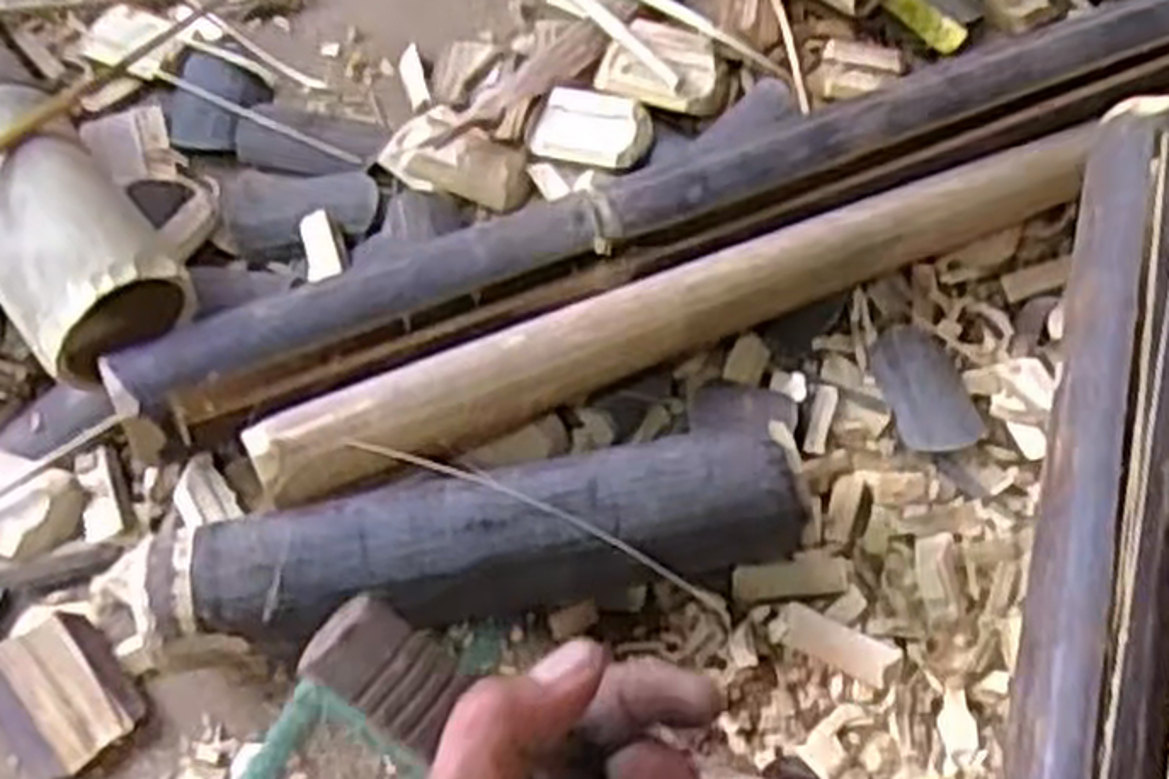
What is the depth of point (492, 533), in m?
0.498
